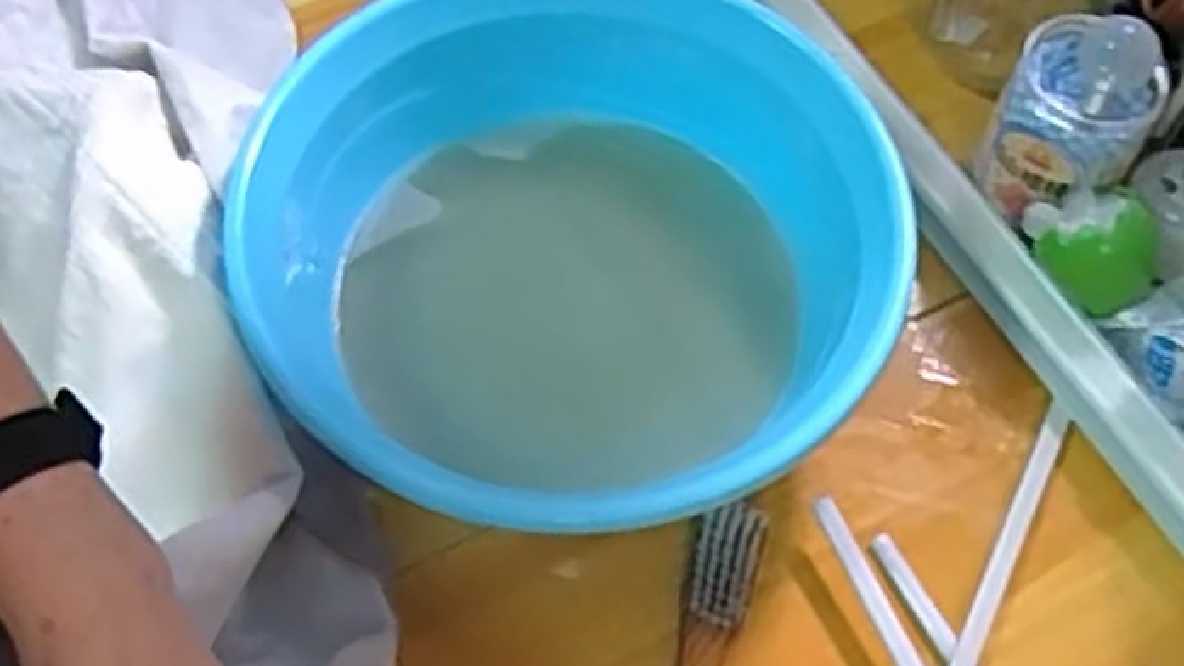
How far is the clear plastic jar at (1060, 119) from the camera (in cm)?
80.6
